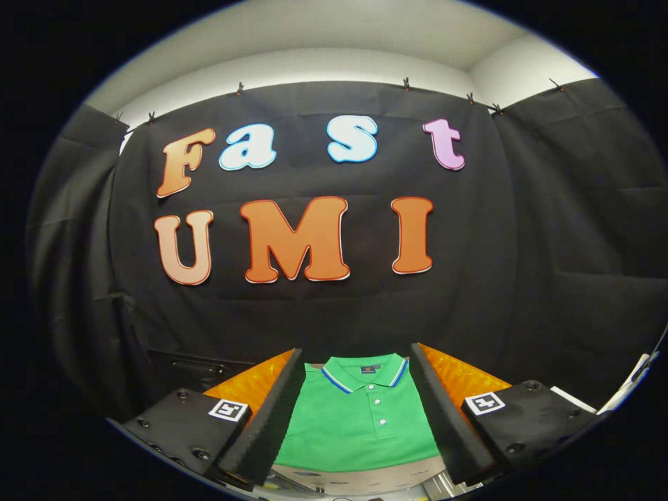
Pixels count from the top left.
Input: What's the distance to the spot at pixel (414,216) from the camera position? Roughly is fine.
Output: ~31 in.
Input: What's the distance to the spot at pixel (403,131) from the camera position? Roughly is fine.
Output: ~31 in.
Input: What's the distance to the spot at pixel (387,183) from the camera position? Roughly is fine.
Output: ~31 in.
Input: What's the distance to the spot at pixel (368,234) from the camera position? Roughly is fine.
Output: ~31 in.
